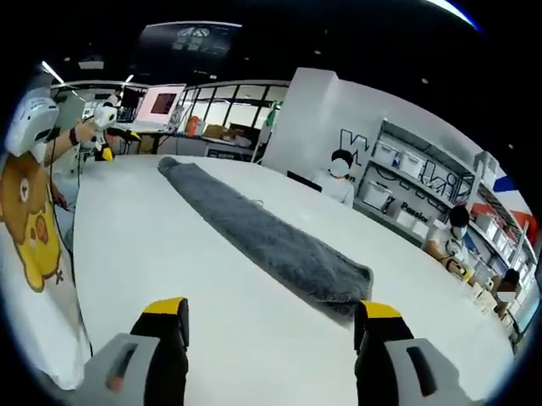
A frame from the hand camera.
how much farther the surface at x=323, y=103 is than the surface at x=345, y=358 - 215 cm.
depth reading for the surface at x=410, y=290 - 32 cm.
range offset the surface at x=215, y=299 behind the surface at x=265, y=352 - 4 cm.
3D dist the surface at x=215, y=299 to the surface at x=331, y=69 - 334 cm.
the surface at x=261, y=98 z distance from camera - 346 cm.
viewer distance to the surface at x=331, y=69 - 208 cm.
